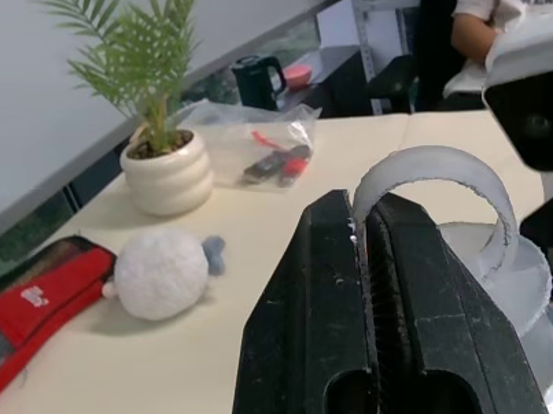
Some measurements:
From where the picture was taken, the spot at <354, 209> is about 94 mm away.
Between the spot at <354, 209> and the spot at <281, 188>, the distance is 537 mm.
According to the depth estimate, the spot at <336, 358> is 61 mm from the camera.
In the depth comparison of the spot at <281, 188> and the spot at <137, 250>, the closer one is the spot at <137, 250>.
